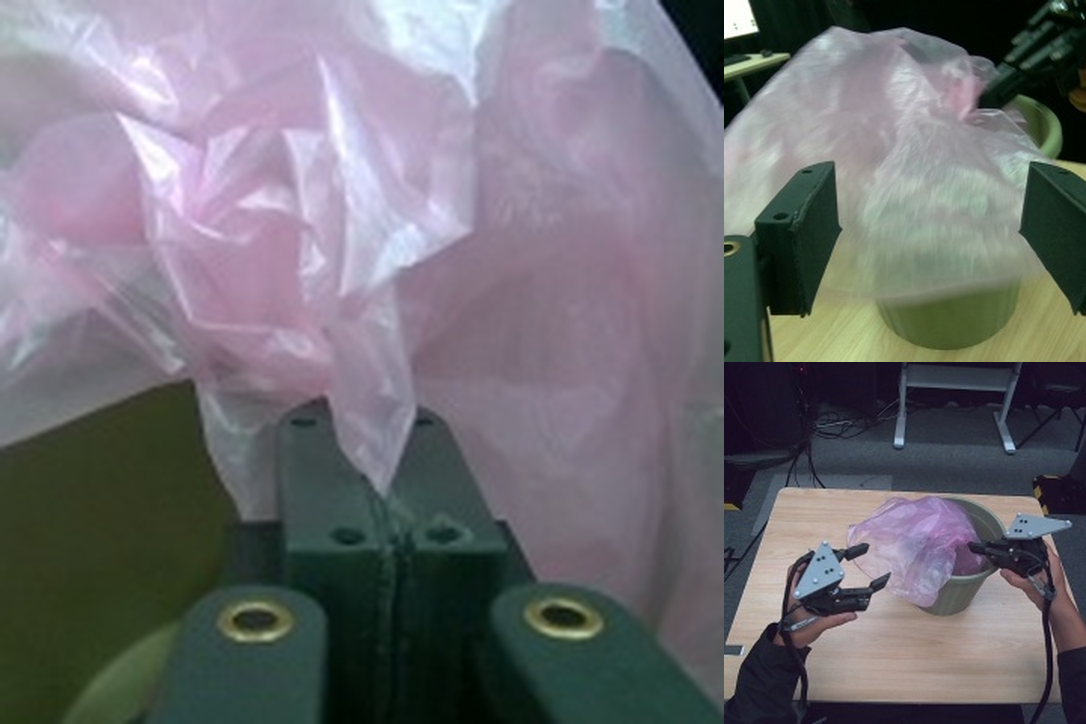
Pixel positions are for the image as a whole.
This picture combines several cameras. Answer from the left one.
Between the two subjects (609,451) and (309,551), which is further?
(609,451)

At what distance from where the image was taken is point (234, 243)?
112mm

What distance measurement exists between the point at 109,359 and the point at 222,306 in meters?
0.020

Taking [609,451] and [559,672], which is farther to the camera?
[609,451]

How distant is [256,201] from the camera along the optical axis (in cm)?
11.2

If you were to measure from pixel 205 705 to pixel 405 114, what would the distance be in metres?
0.078

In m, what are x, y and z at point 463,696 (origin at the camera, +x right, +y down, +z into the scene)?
(0.009, 0.031, 0.083)

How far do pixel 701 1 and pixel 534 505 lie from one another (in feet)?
5.068

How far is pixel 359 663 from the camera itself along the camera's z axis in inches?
3.23

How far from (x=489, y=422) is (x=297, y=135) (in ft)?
0.188

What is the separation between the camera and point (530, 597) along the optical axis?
3.04 inches

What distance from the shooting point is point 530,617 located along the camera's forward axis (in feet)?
0.245

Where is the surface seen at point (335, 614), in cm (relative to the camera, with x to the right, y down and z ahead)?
(-0.3, 2.3, 8.1)

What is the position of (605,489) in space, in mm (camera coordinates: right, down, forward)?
(40, 21, 155)

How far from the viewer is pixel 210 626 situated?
0.070 metres

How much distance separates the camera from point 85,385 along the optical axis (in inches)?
4.84

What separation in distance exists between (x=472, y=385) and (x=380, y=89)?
5.0 cm

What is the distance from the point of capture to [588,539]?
154 millimetres

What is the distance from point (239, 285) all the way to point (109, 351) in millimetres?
22

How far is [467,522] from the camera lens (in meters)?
0.087
